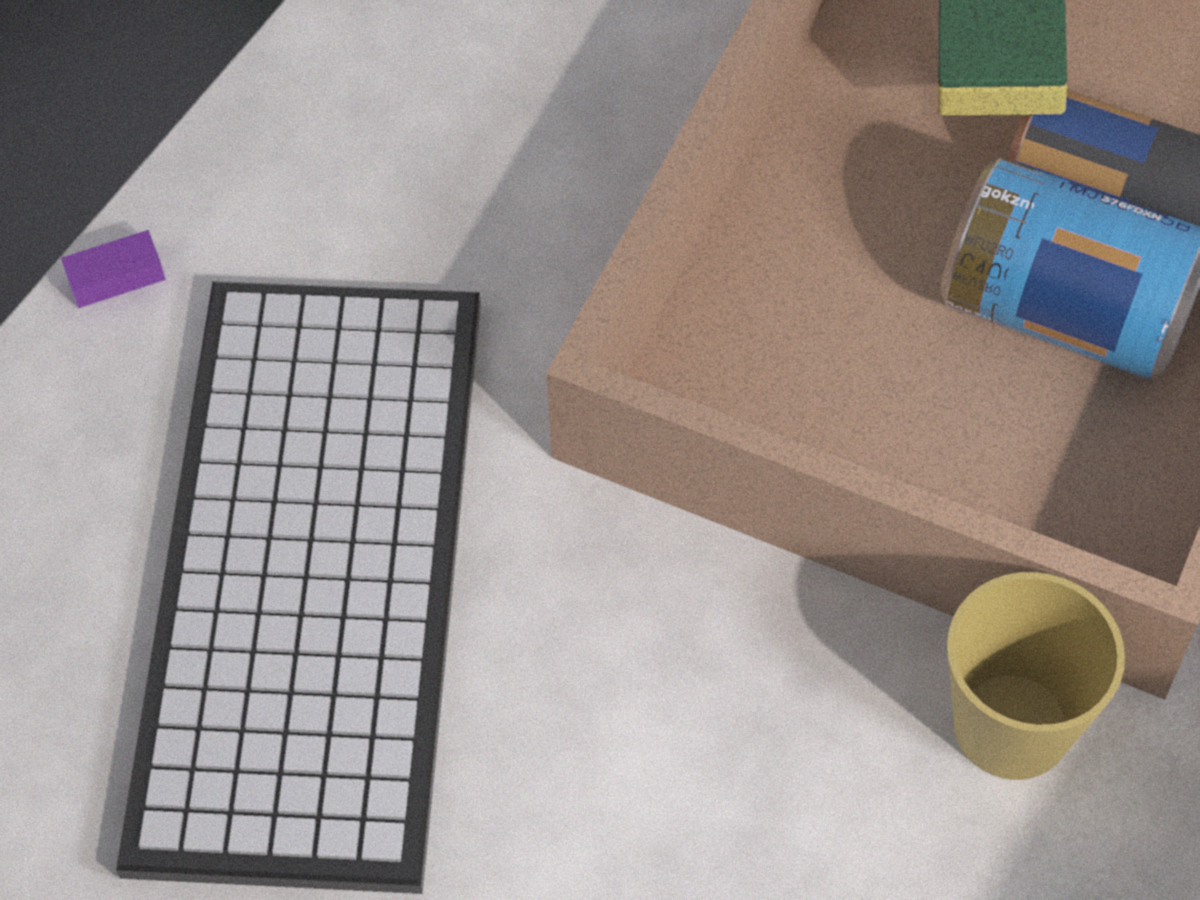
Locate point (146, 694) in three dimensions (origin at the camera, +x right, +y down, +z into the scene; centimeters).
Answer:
(-19.9, 10.7, 110.4)

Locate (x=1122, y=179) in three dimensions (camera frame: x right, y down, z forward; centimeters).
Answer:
(24.8, -12.9, 119.5)

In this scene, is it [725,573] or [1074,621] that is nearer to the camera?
[1074,621]

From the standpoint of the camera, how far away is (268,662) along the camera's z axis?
1.107 metres

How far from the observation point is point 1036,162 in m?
1.207

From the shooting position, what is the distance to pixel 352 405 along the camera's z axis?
117.3 centimetres

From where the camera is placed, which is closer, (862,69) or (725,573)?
(725,573)

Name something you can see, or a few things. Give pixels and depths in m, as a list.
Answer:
- can (1074, 268): 1.142 m
- cup (1029, 671): 1.107 m

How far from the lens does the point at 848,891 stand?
3.503 ft

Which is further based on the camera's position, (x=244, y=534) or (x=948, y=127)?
(x=948, y=127)

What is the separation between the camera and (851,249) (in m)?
1.230

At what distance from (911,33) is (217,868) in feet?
1.835

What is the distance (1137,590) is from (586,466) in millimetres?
263

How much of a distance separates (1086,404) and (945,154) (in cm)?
15.7

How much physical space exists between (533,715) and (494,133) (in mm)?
322

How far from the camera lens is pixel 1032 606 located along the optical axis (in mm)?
1071

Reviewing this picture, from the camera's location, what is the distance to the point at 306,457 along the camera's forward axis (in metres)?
1.159

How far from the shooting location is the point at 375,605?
1.120 m
